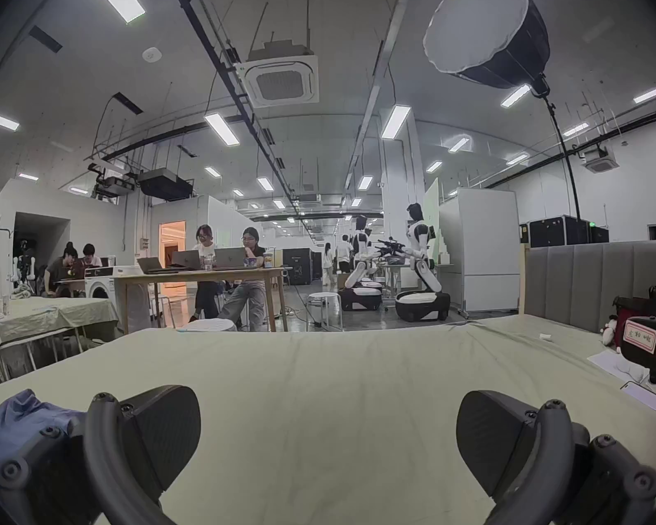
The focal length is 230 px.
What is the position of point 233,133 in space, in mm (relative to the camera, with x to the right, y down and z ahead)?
(-1856, -2581, 3984)

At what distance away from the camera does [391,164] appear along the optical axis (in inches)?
229.92

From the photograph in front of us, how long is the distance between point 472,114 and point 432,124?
1348mm

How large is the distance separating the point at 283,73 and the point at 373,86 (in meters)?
2.14

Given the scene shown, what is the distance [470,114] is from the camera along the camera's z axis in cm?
515.9

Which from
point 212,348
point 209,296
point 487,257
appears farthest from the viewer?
point 487,257

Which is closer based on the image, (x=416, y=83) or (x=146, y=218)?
(x=416, y=83)

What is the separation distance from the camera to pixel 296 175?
9.38 meters

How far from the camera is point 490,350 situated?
591 millimetres

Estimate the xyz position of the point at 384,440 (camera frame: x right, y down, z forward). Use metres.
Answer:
(0.090, 0.281, 0.295)

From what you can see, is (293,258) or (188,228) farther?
(293,258)

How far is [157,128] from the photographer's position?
4.90 meters

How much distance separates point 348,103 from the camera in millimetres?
5352

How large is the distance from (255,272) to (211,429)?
4.694ft

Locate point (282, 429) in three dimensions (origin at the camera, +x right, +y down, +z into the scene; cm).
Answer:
(-7.9, 28.5, 33.0)

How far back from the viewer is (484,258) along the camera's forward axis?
8.992 ft

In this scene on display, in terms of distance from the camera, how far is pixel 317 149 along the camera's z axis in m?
7.81

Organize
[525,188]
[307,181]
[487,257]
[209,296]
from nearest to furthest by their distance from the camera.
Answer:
[209,296] → [487,257] → [525,188] → [307,181]

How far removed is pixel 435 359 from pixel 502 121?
812.4 cm

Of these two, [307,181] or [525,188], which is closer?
[525,188]

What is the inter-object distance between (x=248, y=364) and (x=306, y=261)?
7.90 meters

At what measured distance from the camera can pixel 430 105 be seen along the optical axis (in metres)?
5.14

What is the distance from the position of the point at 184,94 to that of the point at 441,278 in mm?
6830
